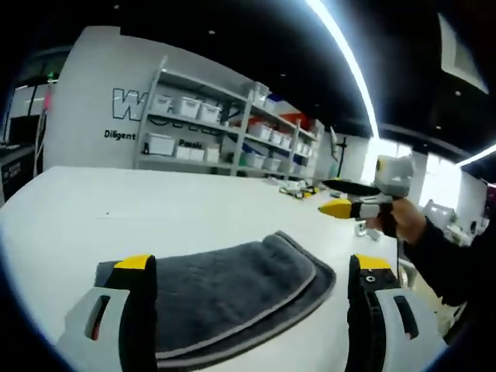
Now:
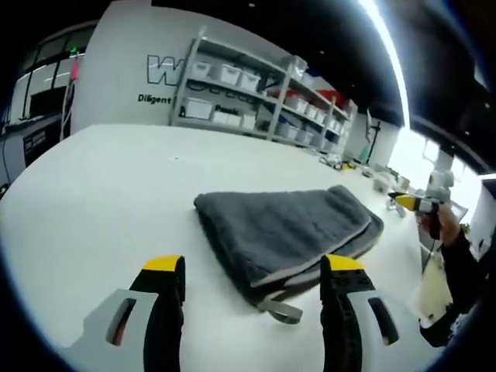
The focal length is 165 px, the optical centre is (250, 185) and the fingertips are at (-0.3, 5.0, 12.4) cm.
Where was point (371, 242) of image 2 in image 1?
[312, 306]
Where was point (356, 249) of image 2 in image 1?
[279, 323]
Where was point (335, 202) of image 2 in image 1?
[263, 262]
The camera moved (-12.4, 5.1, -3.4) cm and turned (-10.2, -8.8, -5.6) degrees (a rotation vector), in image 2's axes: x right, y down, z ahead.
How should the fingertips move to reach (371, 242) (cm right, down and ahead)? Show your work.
In image 1: (312, 306)
Lens distortion: too large to triangulate
Depth by eye: about 23.6 cm
Right of the camera: about 23.1 cm
Down from the camera: about 10.9 cm
Offset = (right, down, depth) - fingertips = (23.1, 10.9, 23.6) - (-0.3, 5.0, 12.4) = (23.4, 5.9, 11.2) cm
Between the fingers? no
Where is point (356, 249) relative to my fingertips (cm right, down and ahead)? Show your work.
In image 1: (279, 323)
Lens distortion: too large to triangulate
Depth by eye: about 20.8 cm
Right of the camera: about 16.9 cm
Down from the camera: about 10.1 cm
Offset = (right, down, depth) - fingertips = (16.9, 10.1, 20.8) - (-0.3, 5.0, 12.4) = (17.2, 5.1, 8.4) cm
Between the fingers? no
